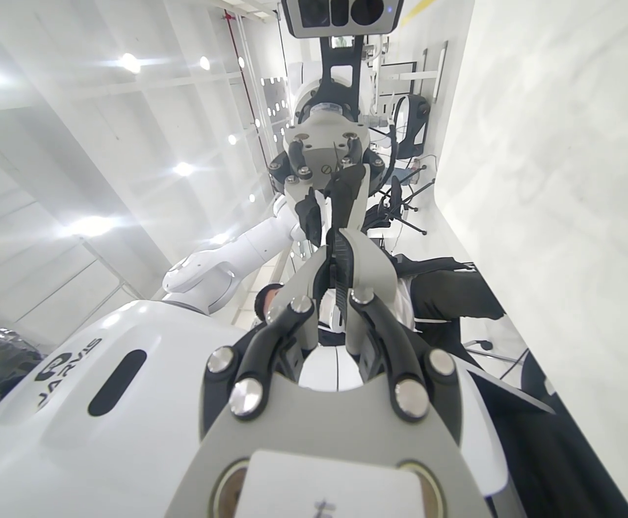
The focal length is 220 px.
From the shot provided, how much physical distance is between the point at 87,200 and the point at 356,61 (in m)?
5.275

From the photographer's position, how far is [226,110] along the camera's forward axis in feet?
17.782

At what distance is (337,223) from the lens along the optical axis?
140mm

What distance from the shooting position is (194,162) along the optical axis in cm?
487.2

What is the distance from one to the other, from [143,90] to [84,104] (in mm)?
968

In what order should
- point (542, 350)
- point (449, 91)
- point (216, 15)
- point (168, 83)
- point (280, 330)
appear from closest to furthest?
point (280, 330) < point (542, 350) < point (449, 91) < point (168, 83) < point (216, 15)

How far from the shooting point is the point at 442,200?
0.473 meters

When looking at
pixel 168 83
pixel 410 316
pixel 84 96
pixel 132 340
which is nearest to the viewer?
pixel 132 340

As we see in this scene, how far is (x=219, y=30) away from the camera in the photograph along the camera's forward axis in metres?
5.101

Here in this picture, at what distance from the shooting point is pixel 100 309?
3.515 m

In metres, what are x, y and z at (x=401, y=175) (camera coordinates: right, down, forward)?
(0.923, -0.900, 2.929)

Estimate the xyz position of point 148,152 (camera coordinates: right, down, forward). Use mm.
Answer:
(-3515, -1716, 4166)

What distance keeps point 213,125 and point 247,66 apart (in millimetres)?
1908

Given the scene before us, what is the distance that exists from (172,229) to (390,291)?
566.3 centimetres

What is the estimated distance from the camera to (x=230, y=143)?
557.0 centimetres

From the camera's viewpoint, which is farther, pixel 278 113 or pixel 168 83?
pixel 278 113

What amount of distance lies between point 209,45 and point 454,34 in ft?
18.141

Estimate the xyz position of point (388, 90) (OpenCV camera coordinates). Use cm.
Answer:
(79.8, -216.7, 310.9)

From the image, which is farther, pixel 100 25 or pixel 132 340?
pixel 100 25

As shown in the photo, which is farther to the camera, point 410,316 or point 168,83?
point 168,83

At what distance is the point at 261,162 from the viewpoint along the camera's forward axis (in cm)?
643.2

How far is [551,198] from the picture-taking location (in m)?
0.217

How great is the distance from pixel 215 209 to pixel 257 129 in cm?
258.7
